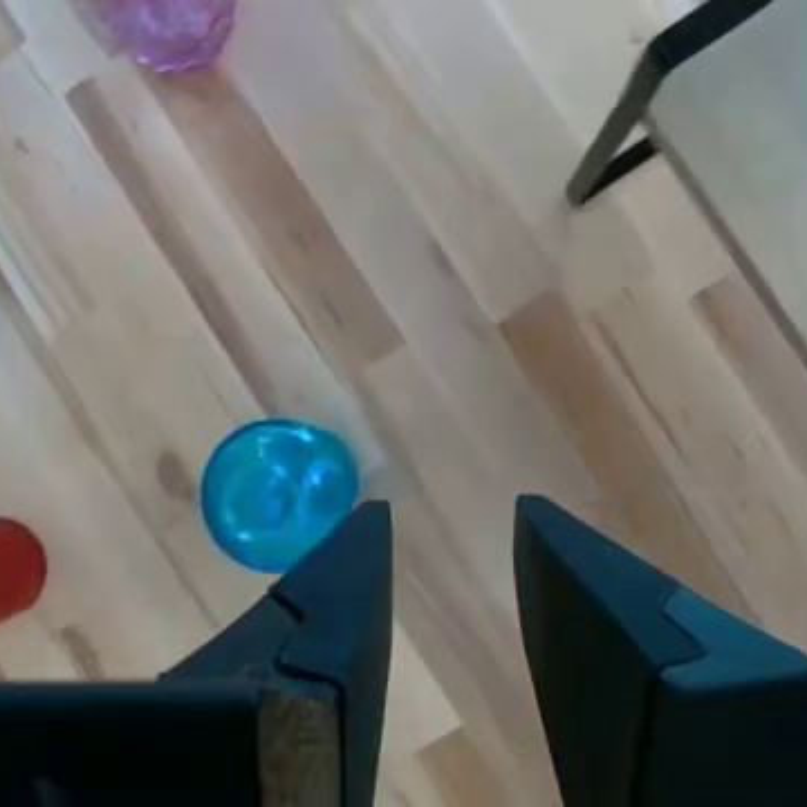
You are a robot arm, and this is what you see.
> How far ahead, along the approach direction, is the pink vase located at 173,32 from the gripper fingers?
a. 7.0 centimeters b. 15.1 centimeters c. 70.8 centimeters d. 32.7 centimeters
d
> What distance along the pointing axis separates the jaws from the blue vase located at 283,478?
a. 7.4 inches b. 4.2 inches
a
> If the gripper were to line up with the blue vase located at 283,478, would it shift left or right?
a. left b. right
a
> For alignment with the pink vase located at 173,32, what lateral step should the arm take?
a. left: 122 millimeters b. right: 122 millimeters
a
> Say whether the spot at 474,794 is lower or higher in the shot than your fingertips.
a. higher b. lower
b
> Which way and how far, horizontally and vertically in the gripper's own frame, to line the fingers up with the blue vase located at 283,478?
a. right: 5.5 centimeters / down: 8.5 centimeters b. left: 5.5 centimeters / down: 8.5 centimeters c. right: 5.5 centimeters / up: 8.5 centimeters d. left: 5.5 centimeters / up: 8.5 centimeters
b
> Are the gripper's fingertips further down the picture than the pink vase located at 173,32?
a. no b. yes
b
